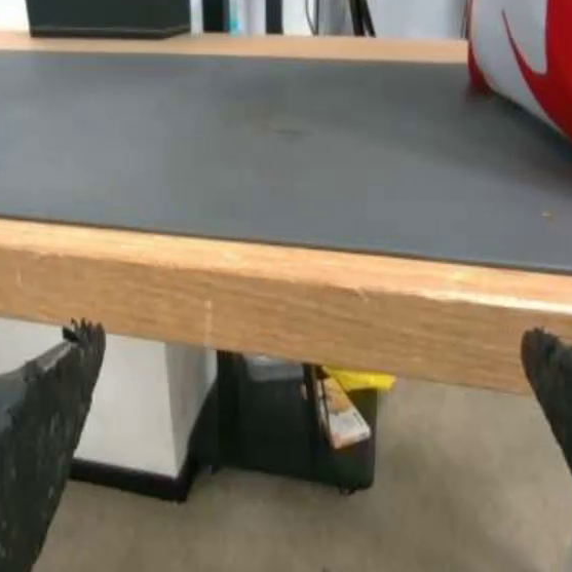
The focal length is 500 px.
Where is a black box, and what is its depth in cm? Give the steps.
Pixel: (69, 4)
Endpoints: (27, 5), (189, 5)
Apparent size = 189 - 27 = 162 px
True size ~ 22.8 cm
Distance from the camera = focal length * true size / apparent size = 500 * 22.8 / 162 = 70.4 cm
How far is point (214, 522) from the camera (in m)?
1.142
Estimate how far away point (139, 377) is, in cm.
109.7
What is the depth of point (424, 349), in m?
0.165
